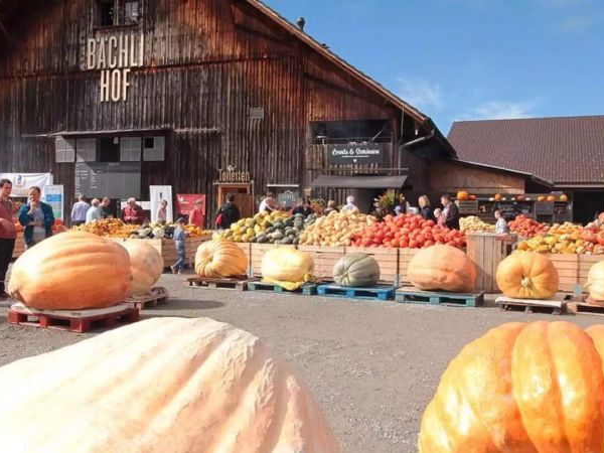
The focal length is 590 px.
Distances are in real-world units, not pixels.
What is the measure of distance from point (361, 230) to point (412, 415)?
7529 millimetres

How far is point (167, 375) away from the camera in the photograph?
1259 millimetres

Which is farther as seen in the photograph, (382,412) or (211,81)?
(211,81)

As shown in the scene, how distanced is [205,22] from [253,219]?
11172 mm

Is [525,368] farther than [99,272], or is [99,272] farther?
[99,272]

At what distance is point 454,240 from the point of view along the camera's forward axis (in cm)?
1061

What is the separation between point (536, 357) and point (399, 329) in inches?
197

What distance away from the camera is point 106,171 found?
73.8 ft

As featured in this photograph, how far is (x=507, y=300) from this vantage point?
28.2ft

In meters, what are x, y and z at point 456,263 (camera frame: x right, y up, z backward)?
(2.36, -0.56, -9.11)

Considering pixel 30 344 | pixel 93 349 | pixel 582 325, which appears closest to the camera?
pixel 93 349

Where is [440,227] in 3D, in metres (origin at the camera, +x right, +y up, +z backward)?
(2.70, -0.01, -11.62)

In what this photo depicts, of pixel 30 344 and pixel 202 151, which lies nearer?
pixel 30 344

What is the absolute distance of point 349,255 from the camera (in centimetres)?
1041

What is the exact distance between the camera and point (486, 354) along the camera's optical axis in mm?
2344

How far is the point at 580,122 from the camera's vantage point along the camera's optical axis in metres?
39.2

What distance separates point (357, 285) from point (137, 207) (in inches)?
392

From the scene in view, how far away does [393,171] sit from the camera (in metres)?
19.3

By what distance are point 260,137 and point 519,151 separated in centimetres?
2110

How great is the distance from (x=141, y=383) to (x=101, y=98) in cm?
2345

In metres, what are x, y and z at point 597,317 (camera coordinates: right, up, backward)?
(4.03, -1.24, -8.17)

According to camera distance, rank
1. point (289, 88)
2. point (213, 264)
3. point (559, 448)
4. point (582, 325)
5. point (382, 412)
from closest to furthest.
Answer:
1. point (559, 448)
2. point (382, 412)
3. point (582, 325)
4. point (213, 264)
5. point (289, 88)

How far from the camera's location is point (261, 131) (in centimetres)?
2082
